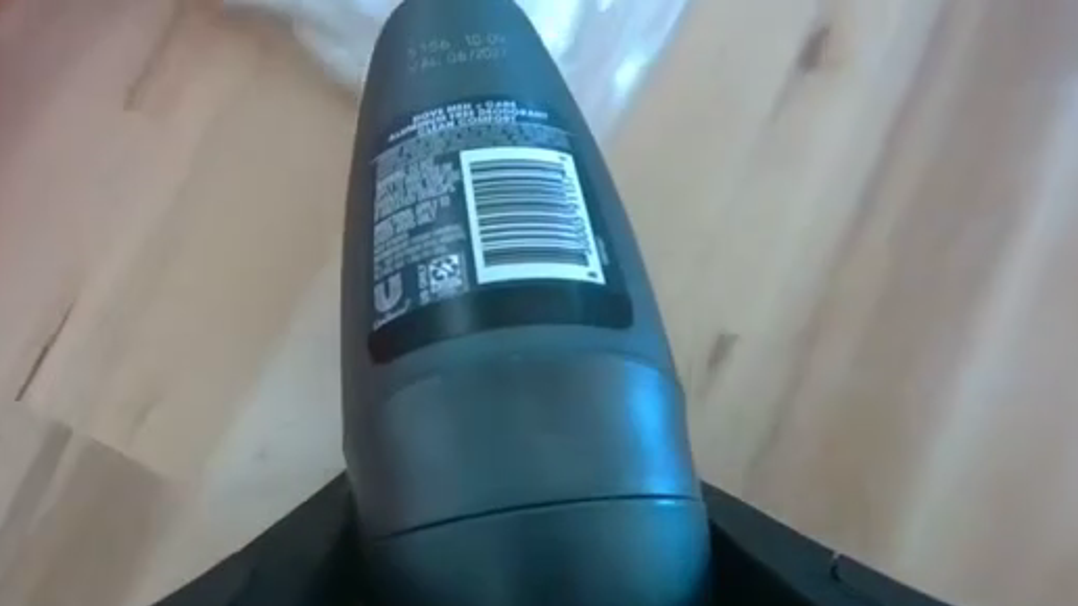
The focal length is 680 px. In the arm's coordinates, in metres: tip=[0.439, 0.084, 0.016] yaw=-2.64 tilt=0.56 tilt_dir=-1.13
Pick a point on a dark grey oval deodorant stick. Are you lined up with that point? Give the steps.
Dark grey oval deodorant stick: at (502, 398)
Spot straight below the gripper: (524, 500)
Gap right in the picture ≈ -0.007 m
Gap up in the picture ≈ 0.010 m
Picture right, in the arm's axes = (cos(yaw), sin(yaw)) = (cos(-2.64), sin(-2.64)) = (-0.877, -0.481)
Picture up, in the arm's axes = (-sin(yaw), cos(yaw)) = (0.481, -0.877)
Move = gap right × picture right + gap up × picture up = -0.007 × (-0.877, -0.481) + 0.010 × (0.481, -0.877) = (0.011, -0.005) m
Goal = tip + move = (0.439, 0.084) + (0.011, -0.005) = (0.450, 0.079) m
Length of the move = √(0.011² + (-0.005)²) = 0.012 m
Lined up (within 0.02 m)? 0.012 < 0.02, so yes
